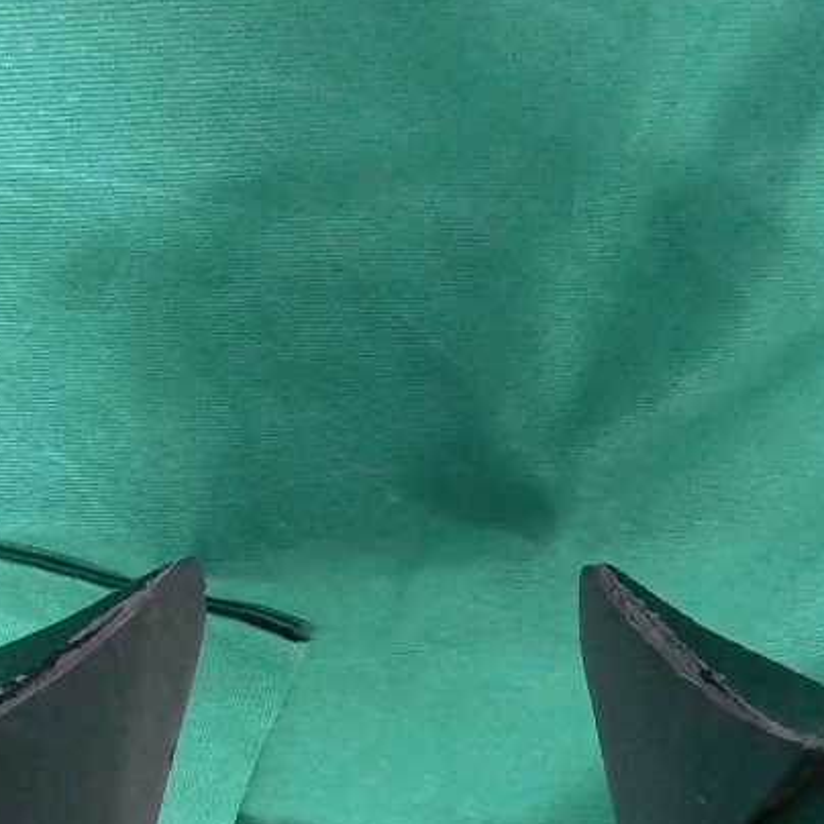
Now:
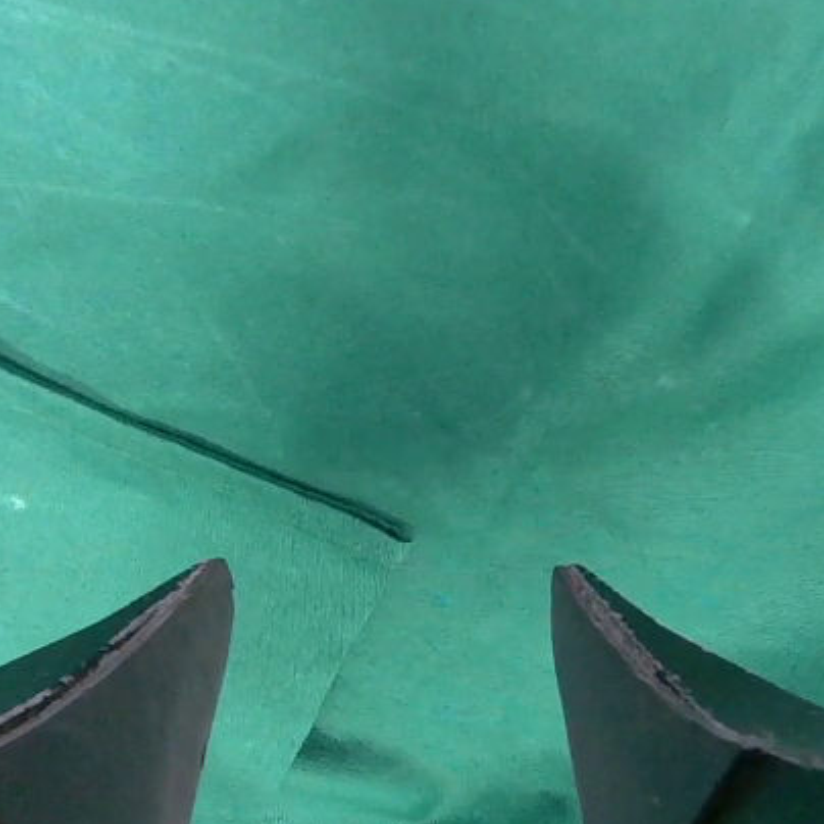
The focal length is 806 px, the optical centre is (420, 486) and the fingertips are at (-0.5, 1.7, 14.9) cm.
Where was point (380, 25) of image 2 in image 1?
[163, 120]
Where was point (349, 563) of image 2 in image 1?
[247, 665]
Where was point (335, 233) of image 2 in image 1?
[162, 343]
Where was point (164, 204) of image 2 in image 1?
out of view
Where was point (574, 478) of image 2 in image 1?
[468, 567]
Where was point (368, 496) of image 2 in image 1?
[255, 601]
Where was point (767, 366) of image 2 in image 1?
[660, 444]
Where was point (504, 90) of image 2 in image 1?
[322, 183]
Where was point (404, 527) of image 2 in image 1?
[302, 624]
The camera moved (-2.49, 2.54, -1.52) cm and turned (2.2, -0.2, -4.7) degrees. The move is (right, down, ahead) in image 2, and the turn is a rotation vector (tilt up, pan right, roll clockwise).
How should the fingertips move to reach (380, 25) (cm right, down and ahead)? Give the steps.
Same point in image 1: (163, 120)
Lens distortion: small
Corrected for the turn = (163, 120) rotated by (-2.2, 0.2, 4.7) degrees = (199, 138)
Parallax in x = 199 - 380 = -181 px
Pixels from centre = 199 - 420 = -221 px
Depth = (focal length × move right - pixels from centre × move ahead) / parallax = (806 × (-2.49) - (-221) × (-1.52)) / (-181) = (-2006.94 - 335.92) / (-181) = -2342.86 / (-181) = 12.9 cm
Right of the camera = (x - centre x) × depth / focal length = (380 - 420) × 12.9 / 806 = -0.6 cm
Down from the camera = (y - centre y) × depth / focal length = (25 - 486) × 12.9 / 806 = -7.4 cm
From the fingertips = (right, down, depth) - fingertips = (-0.6, -7.4, 12.9) - (-0.5, 1.7, 14.9) = (-0.1, -9.1, -2.0) cm
Between the fingers? no
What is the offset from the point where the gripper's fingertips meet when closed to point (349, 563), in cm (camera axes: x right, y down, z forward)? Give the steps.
Same point in image 1: (247, 665)
Lens distortion: small
Corrected for the turn = (247, 665) rotated by (-2.2, 0.2, 4.7) degrees = (233, 683)
Parallax in y = 683 - 563 = 120 px
Pixels from centre = 683 - 486 = 197 px
Depth = (focal length × move down - pixels from centre × move ahead) / parallax = (806 × 2.54 - 197 × (-1.52)) / 120 = (2047.24 - (-299.44)) / 120 = 2346.68 / 120 = 19.6 cm
Right of the camera = (x - centre x) × depth / focal length = (349 - 420) × 19.6 / 806 = -1.7 cm
Down from the camera = (y - centre y) × depth / focal length = (563 - 486) × 19.6 / 806 = 1.9 cm
From the fingertips = (right, down, depth) - fingertips = (-1.7, 1.9, 19.6) - (-0.5, 1.7, 14.9) = (-1.2, 0.2, 4.7) cm
Between the fingers? no
